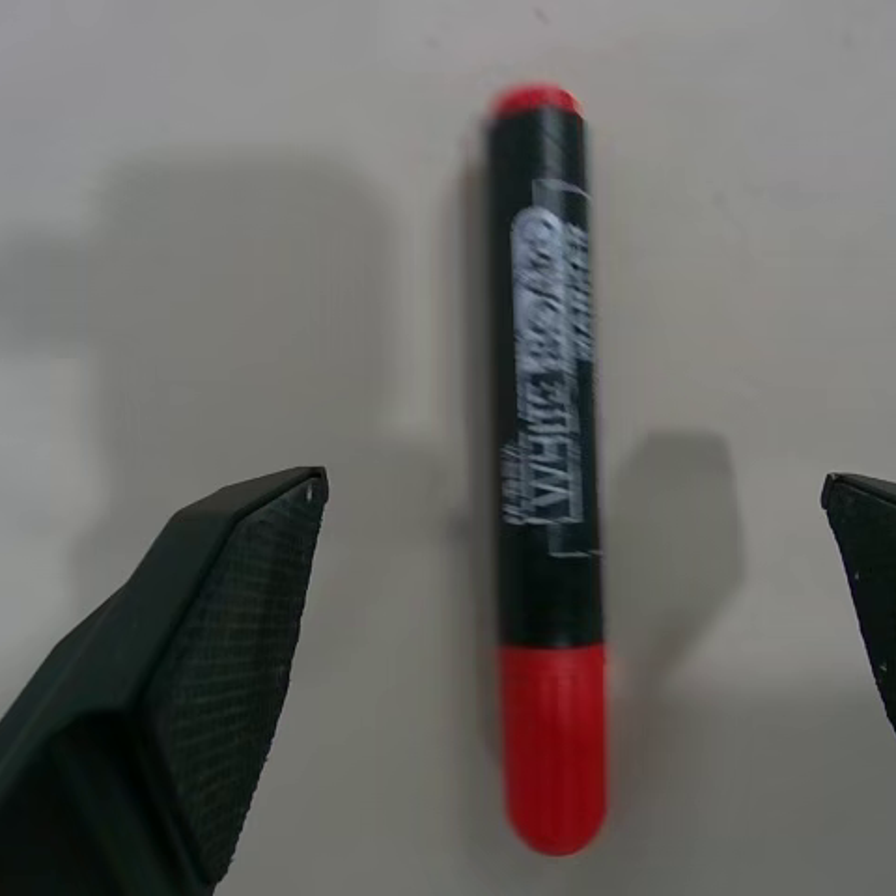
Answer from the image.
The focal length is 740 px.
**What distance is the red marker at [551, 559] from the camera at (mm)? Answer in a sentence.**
Along the camera's viewing axis, the red marker at [551, 559] is 114 mm out.

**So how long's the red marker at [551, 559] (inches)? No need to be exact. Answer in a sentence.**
The longest side of the red marker at [551, 559] is approximately 5 in.

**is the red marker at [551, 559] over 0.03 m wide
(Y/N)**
N.

